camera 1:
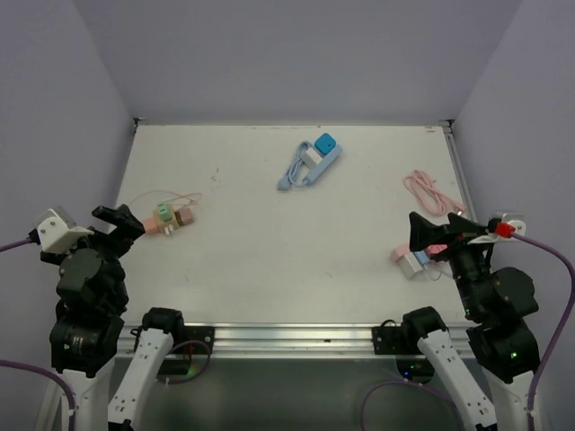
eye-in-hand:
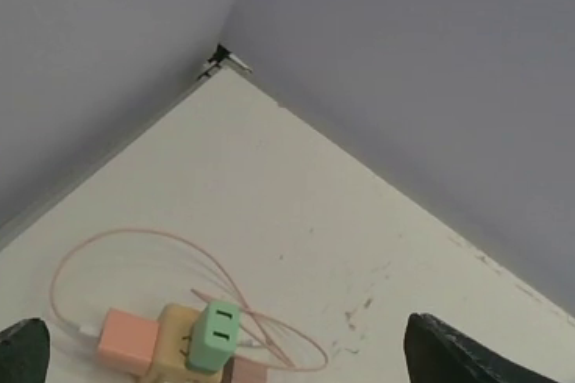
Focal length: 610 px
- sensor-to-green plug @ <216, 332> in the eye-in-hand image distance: 44.1 cm
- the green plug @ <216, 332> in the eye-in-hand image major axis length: 5.4 cm
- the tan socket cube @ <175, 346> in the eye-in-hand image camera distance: 47.0 cm
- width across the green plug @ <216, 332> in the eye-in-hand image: 3.3 cm
